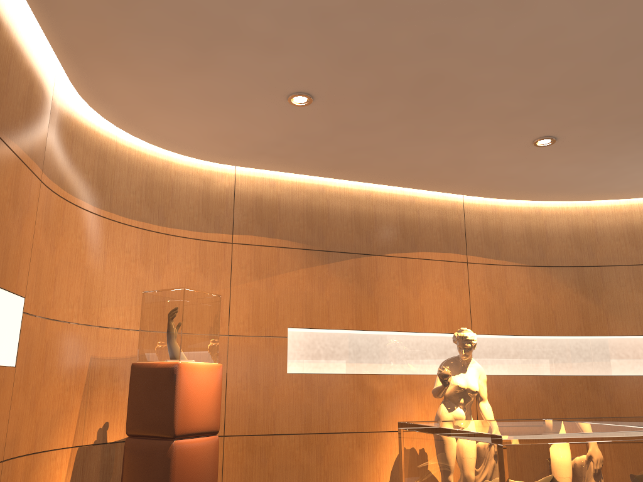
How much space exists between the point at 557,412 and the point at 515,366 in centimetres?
61

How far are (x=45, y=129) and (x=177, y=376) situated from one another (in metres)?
1.80

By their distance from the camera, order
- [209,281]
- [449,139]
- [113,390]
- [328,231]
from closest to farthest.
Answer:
[113,390] → [449,139] → [209,281] → [328,231]

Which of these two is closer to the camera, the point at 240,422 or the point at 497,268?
the point at 240,422

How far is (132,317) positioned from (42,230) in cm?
112

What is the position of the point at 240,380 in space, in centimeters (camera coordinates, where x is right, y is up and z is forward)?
(-70, -120, 481)

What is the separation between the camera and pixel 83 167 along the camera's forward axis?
4107 millimetres

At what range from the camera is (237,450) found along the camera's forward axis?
466 cm

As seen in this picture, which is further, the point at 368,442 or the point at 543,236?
the point at 543,236

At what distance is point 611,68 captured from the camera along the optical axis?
3554 millimetres

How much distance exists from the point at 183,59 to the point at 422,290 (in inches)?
129

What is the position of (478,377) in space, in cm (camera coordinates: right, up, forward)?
(137, -119, 484)

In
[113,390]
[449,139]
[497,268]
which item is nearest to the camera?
[113,390]

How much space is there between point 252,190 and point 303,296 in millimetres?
1108

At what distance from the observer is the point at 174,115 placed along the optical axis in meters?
4.19

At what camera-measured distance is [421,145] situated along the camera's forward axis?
4.71 m

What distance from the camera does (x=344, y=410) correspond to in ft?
16.6

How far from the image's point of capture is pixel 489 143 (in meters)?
4.66

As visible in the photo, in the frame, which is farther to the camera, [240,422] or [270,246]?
[270,246]

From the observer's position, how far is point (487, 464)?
1504 millimetres

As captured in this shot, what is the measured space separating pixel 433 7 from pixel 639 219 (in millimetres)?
4316

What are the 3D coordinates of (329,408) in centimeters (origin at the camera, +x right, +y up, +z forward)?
(8, -151, 501)

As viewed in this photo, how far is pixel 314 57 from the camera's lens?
3439 millimetres
